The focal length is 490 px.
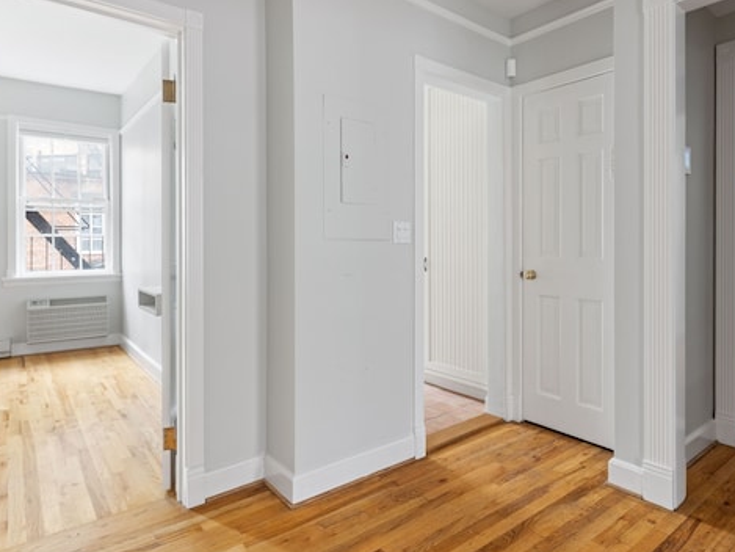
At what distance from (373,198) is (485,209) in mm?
1401

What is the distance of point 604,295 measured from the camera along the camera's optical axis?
2.93 meters

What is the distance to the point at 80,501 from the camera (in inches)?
97.1

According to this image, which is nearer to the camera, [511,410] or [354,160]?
[354,160]

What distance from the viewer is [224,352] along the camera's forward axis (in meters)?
2.46

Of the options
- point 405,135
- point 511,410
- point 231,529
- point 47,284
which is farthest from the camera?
point 47,284

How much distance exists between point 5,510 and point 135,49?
147 inches

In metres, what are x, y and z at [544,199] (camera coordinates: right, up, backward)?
(1.17, 0.51, -3.19)

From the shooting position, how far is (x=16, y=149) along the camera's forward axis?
538cm

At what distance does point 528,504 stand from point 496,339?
51.1 inches

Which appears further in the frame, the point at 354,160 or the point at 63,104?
the point at 63,104

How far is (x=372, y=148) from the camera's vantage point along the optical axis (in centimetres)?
260

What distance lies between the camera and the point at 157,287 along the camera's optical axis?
462cm

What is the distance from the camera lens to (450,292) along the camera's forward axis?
13.6 ft

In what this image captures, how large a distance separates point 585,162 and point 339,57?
1.62 meters

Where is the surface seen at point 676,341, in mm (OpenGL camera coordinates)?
(1436, -299, -2268)

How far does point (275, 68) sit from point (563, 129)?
1.82 metres

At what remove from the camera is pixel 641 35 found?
2.30 m

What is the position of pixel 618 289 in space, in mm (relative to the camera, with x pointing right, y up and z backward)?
(1269, -64, -2462)

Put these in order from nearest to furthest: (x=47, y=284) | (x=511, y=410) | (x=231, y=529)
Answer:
(x=231, y=529) → (x=511, y=410) → (x=47, y=284)

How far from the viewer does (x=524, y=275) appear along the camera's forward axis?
3.33 meters

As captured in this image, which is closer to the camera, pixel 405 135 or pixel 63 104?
pixel 405 135

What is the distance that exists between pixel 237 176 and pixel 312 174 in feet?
1.26
